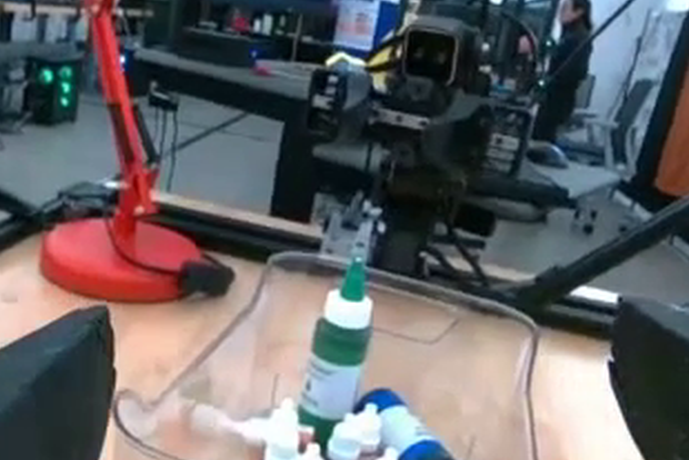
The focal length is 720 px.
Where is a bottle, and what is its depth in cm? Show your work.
Position in the image: (341, 330)
Edges: (311, 346), (365, 357)
Size in pixels = √((365 − 311)² + (357 − 346)²) = 55 px
Real size ≈ 3.2 cm
Depth = focal length × real size ÷ size in pixels = 720 × 3.2 ÷ 55 = 41.9 cm
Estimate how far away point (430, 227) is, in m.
0.695
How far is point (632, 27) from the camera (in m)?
4.462
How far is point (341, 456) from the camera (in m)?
0.378
